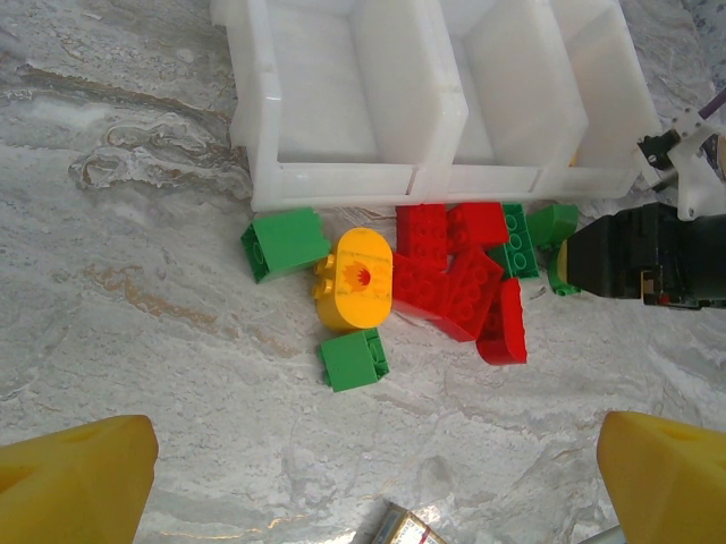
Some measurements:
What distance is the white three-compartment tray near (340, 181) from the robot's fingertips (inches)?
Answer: Roughly 7.9 inches.
